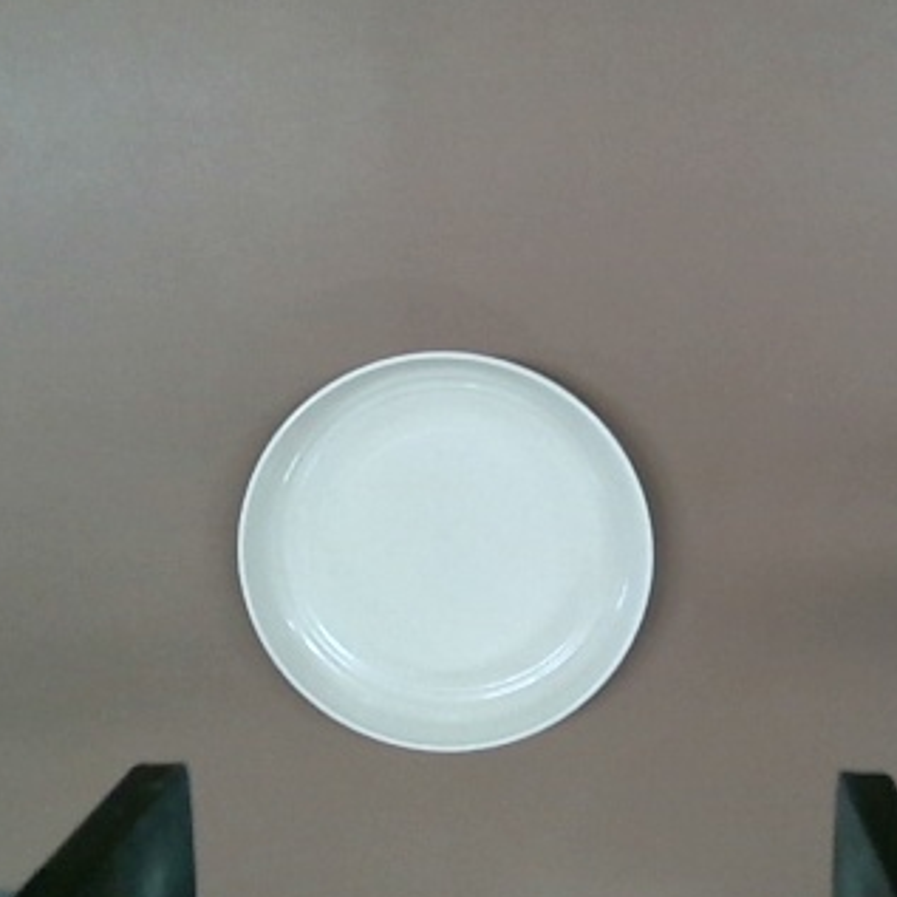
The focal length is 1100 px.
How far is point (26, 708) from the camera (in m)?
0.560
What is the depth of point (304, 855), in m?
0.572
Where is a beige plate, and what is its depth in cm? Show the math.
Location: (445, 553)
Endpoints: (239, 551), (655, 551)
Apparent size = 655 - 239 = 416 px
Physical size ≈ 20.0 cm
Distance = focal length × physical size / apparent size = 1100 × 20.0 / 416 = 52.9 cm
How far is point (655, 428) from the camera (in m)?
0.538
